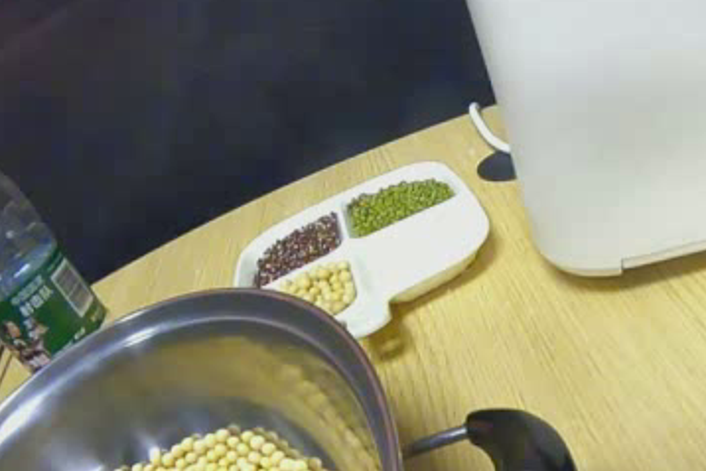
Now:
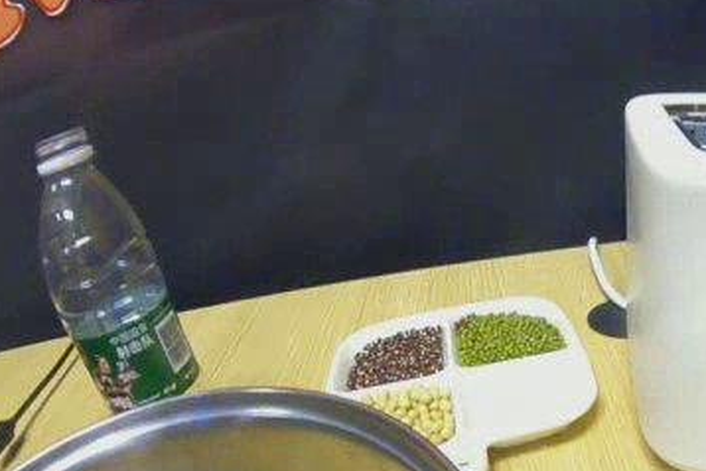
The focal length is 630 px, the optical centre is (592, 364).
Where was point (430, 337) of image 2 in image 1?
[325, 225]
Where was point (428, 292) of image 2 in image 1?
[319, 188]
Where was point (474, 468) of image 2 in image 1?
[372, 324]
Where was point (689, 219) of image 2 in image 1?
[526, 27]
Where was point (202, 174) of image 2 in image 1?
[83, 145]
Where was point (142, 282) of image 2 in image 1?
[33, 244]
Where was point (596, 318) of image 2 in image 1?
[485, 169]
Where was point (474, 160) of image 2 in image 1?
[340, 63]
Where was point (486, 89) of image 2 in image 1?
out of view
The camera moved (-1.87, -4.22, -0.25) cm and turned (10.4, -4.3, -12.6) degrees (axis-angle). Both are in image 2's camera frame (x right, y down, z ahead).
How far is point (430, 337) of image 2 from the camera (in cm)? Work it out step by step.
Match in image 1: (325, 225)
Lens distortion: too large to triangulate
Estimated depth: about 39.9 cm
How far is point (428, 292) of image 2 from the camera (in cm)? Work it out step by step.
Match in image 1: (319, 188)
Lens distortion: too large to triangulate
Estimated depth: about 49.5 cm
